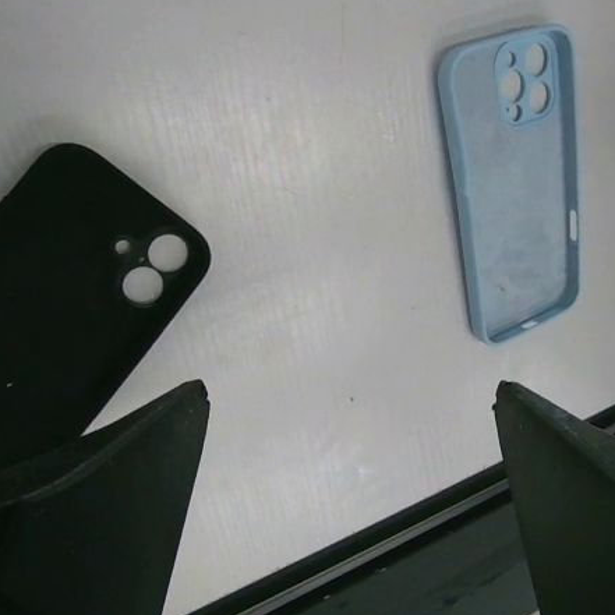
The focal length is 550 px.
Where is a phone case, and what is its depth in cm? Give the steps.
Pixel: (512, 138)
Endpoints: (501, 35), (534, 325)
Size in the image = sqrt((534 - 501)^2 + (325 - 35)^2) = 292 px
Real size ≈ 16.8 cm
Depth = focal length * real size / size in the image = 550 * 16.8 / 292 = 31.6 cm
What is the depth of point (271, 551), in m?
0.31
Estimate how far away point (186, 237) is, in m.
0.23
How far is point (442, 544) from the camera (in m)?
0.38
